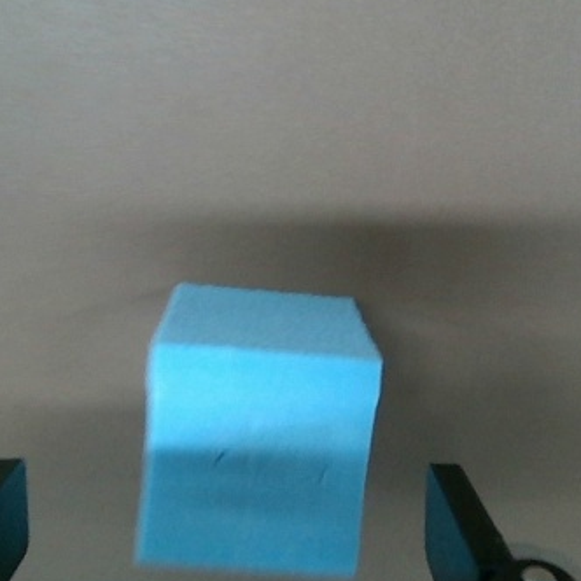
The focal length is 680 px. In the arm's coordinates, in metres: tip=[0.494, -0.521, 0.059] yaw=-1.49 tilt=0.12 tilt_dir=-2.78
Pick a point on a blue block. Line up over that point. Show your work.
Blue block: pixel (258, 433)
Spot straight below the gripper: (228, 475)
Offset right in the picture: about 0.007 m
Offset up in the picture: about 0.014 m
Picture right, in the arm's axes = (cos(yaw), sin(yaw)) = (cos(-1.49), sin(-1.49)) = (0.081, -0.997)
Picture up, in the arm's axes = (-sin(yaw), cos(yaw)) = (0.997, 0.081)
Move = offset right * picture right + offset up * picture up = 0.007 * (0.081, -0.997) + 0.014 * (0.997, 0.081) = (0.015, -0.006) m
Target = tip + move = (0.494, -0.521) + (0.015, -0.006) = (0.509, -0.527) m
Length of the move = sqrt(0.015^2 + (-0.006)^2) = 0.016 m
Lined up to begin with (within 0.02 m)? 0.016 < 0.02, so yes
